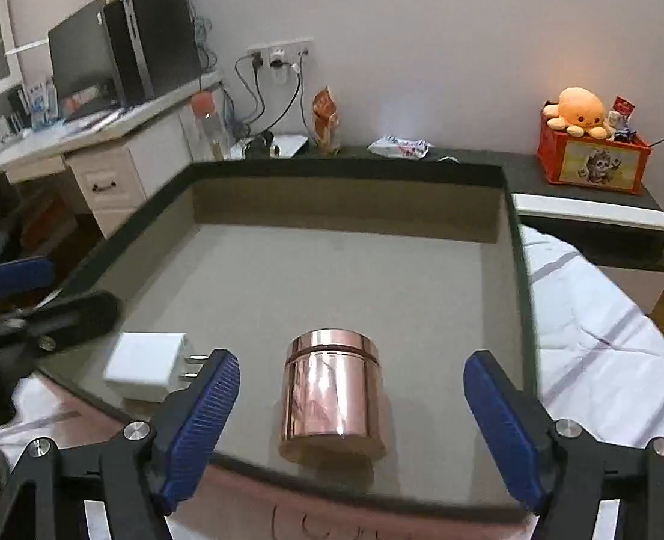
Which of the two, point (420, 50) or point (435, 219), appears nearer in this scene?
point (435, 219)

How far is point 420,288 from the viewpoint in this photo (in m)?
0.24

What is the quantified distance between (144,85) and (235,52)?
365mm

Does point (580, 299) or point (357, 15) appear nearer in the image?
point (580, 299)

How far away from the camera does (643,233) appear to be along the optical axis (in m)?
0.76

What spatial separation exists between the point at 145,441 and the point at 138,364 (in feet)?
0.46

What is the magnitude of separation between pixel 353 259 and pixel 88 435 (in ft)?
0.73

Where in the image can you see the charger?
(146,360)

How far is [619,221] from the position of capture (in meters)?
0.75

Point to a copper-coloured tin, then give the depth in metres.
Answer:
[331,398], 0.142 metres

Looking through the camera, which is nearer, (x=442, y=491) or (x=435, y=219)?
(x=442, y=491)

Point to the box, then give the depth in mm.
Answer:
(356, 270), 263 mm

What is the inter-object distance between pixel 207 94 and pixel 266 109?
29.0cm

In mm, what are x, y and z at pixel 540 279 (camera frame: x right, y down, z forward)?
(144, 7, 228)

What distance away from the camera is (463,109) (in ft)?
3.45

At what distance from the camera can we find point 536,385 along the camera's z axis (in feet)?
0.39

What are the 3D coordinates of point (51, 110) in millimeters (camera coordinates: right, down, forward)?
(-1510, -826, 1416)

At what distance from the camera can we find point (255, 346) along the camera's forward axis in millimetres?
221

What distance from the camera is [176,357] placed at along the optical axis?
193 millimetres

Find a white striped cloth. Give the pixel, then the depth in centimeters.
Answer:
[613,360], 16.7 centimeters

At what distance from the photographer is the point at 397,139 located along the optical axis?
1.18 meters
